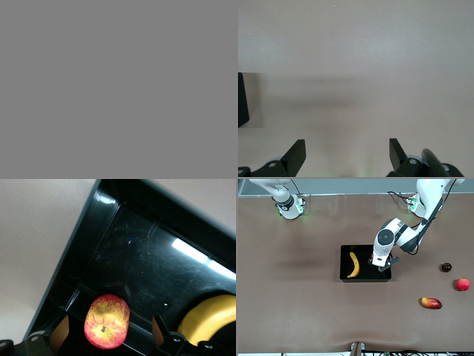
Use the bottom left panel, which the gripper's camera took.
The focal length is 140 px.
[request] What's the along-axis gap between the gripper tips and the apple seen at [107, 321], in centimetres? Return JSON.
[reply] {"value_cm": 2.9}
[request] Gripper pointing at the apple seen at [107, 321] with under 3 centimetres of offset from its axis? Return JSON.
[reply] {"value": true}
